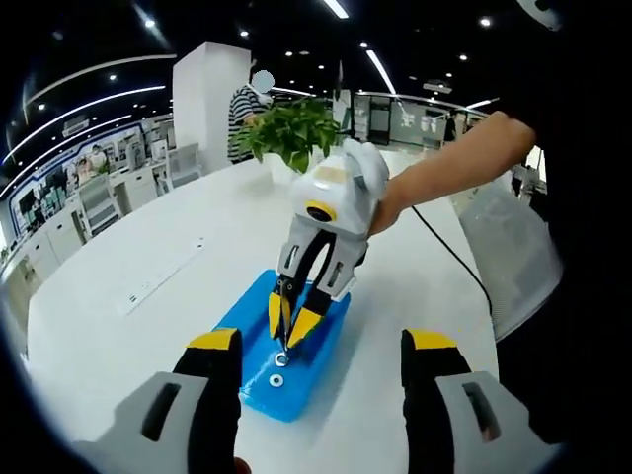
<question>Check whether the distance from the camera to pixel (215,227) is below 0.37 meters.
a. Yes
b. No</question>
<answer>b</answer>
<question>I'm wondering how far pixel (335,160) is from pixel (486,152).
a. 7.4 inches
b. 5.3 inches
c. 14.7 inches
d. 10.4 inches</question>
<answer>a</answer>
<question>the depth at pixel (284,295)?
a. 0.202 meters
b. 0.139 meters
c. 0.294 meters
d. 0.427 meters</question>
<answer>a</answer>
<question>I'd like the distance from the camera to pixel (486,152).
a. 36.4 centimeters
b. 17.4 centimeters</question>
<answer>b</answer>
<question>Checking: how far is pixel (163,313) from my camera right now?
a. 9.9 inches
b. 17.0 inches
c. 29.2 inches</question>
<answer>a</answer>
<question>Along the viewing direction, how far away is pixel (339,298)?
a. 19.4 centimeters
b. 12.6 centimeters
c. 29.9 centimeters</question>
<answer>a</answer>
